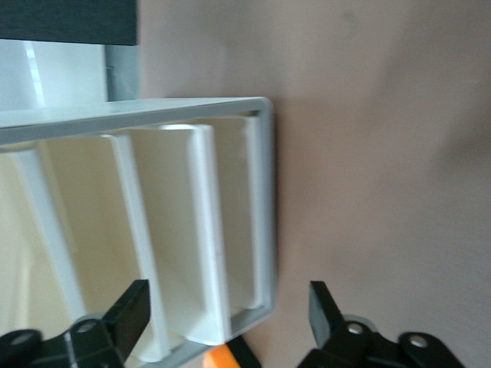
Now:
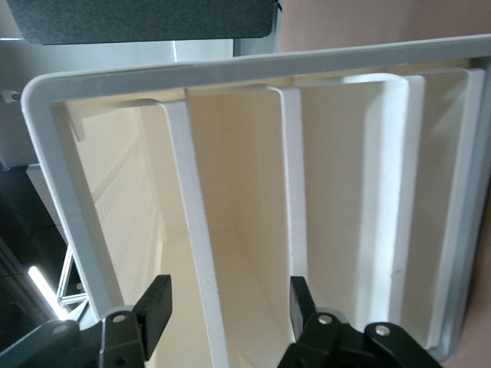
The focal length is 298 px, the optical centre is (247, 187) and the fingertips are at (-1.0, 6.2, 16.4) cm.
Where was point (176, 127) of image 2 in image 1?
[28, 171]
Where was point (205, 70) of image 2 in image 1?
[47, 130]
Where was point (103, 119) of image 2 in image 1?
out of view
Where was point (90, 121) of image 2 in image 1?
out of view
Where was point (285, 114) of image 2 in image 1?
[121, 153]
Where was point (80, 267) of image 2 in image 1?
out of view
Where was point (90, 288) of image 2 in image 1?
out of view
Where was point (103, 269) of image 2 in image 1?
out of view
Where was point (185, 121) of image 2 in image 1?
[35, 165]
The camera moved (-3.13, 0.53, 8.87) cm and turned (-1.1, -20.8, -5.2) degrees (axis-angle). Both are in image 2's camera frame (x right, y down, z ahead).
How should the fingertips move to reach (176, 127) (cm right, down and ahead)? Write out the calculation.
In image 1: (28, 171)
Lens distortion: small
Without the rotation = (28, 171) rotated by (1.1, 20.8, 5.2) degrees = (166, 156)
Shift in y = 156 - 127 = 29 px
Pixels from centre = 156 - 187 = -31 px
Depth = (focal length · move down - pixels from centre · move ahead) / shift = (298 · 0.53 - (-31) · 8.87) / 29 = (157.94 - (-274.97)) / 29 = 432.91 / 29 = 14.9 cm
Right of the camera = (x - centre x) · depth / focal length = (176 - 247) · 14.9 / 298 = -3.6 cm
Down from the camera = (y - centre y) · depth / focal length = (127 - 187) · 14.9 / 298 = -3.0 cm
From the fingertips = (right, down, depth) - fingertips = (-3.6, -3.0, 14.9) - (-1.0, 6.2, 16.4) = (-2.6, -9.2, -1.5) cm
Between the fingers? no
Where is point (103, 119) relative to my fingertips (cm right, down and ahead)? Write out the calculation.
In image 1: out of view, so can't triangulate
Depth by eye ≈ 22.2 cm
Right of the camera ≈ -10.9 cm
Down from the camera ≈ -5.1 cm
From the fingertips = (right, down, depth) - fingertips = (-10.9, -5.1, 22.2) - (-1.0, 6.2, 16.4) = (-9.9, -11.3, 5.8) cm
Between the fingers? no
